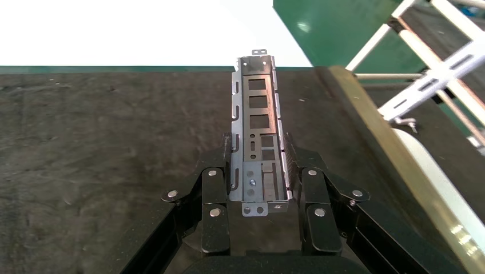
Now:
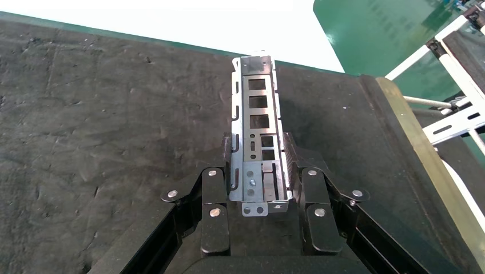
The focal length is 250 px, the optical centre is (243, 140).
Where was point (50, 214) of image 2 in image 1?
[41, 237]
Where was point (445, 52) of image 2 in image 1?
[403, 28]
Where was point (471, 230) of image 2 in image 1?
[425, 191]
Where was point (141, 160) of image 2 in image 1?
[116, 179]
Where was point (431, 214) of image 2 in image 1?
[389, 183]
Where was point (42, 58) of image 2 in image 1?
[14, 103]
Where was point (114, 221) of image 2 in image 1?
[99, 234]
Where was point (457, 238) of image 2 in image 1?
[413, 200]
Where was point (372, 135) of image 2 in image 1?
[329, 121]
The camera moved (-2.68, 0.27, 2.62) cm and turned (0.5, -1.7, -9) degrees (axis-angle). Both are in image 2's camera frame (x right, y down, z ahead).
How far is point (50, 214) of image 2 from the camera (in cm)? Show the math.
Match in image 1: (41, 237)
Lens distortion: small
Without the rotation = (41, 237) rotated by (-0.5, 1.7, 9) degrees = (40, 206)
Shift in x = 40 - 50 = -10 px
Pixels from centre = 40 - 243 = -203 px
Depth = (focal length * move right - pixels from centre * move ahead) / shift = (250 * (-2.68) - (-203) * 2.62) / (-10) = (-670 - (-531.86)) / (-10) = -138.14 / (-10) = 13.8 cm
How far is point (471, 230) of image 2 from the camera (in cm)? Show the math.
Match in image 1: (425, 191)
Lens distortion: small
Without the rotation = (425, 191) rotated by (-0.5, 1.7, 9) degrees = (426, 224)
Shift in x = 426 - 471 = -45 px
Pixels from centre = 426 - 243 = 183 px
Depth = (focal length * move right - pixels from centre * move ahead) / shift = (250 * (-2.68) - 183 * 2.62) / (-45) = (-670 - 479.46) / (-45) = -1149.46 / (-45) = 25.5 cm
